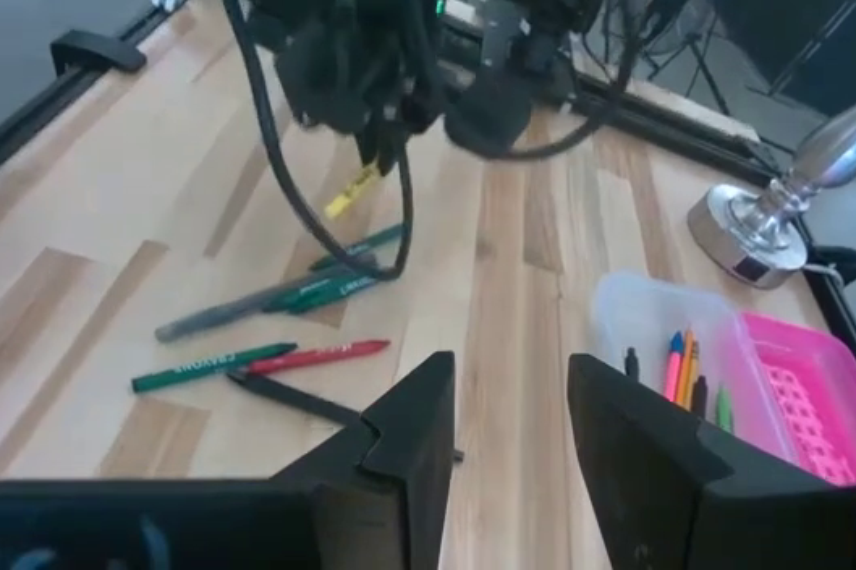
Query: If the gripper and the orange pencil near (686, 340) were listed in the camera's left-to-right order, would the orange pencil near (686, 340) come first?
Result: No
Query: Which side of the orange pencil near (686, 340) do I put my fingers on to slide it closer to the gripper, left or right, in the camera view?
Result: Right
